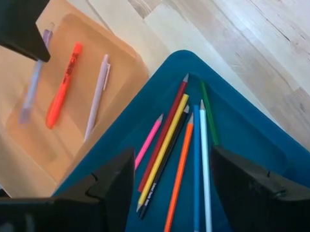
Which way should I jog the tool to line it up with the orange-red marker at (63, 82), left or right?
Left
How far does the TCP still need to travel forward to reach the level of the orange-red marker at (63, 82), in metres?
Approx. 0.221 m
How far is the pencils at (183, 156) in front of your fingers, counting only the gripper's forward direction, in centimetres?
Approx. 13.7 cm
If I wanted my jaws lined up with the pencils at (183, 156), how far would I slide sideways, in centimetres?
2.9 cm to the right
